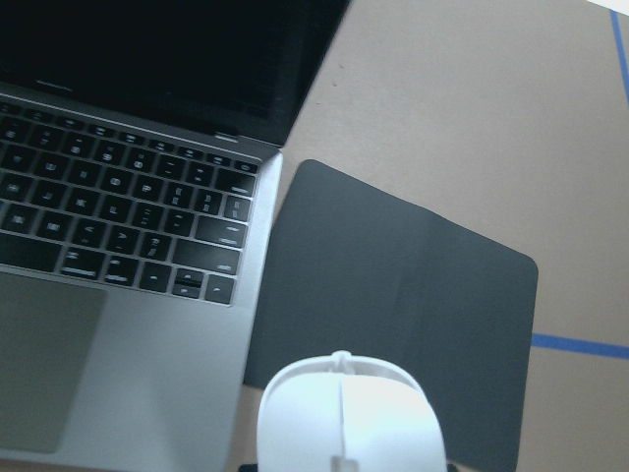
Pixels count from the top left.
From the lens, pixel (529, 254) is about 0.367 meters away.
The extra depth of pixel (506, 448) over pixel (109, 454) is 0.068 meters.
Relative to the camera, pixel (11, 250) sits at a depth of 0.257 meters.
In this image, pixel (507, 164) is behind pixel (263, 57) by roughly 0.151 meters.
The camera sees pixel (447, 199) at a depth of 0.363 meters.
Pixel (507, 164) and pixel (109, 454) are 0.361 meters apart.
